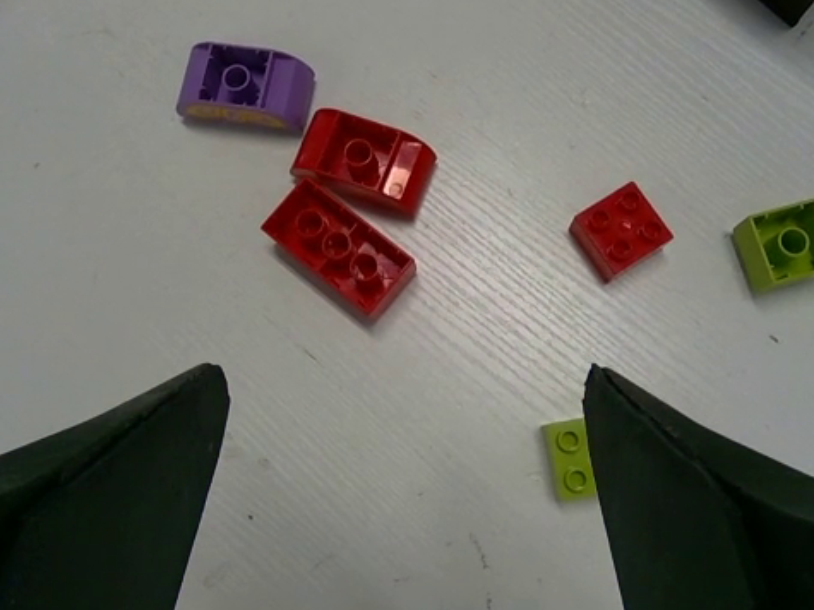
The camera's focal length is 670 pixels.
How far should the jaws open to grab the purple lego seen at (244, 84)? A rough figure will do.

Approximately 4 cm

Compute the real length of the purple lego seen at (244, 84). A rough figure will do.

Approximately 6 cm

how far away is the lime green lego seen at (784, 245) from the camera in this shot
A rough figure will do.

Approximately 30 cm

How far does the purple lego seen at (244, 84) lie from the point of view of this shot? A rough figure will do.

Approximately 33 cm

